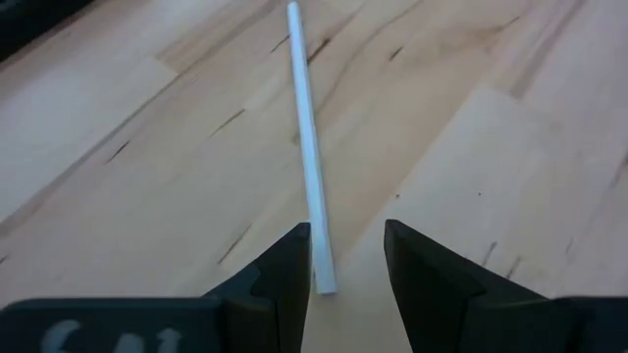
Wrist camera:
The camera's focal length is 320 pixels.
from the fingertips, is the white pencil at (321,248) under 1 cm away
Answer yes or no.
No.

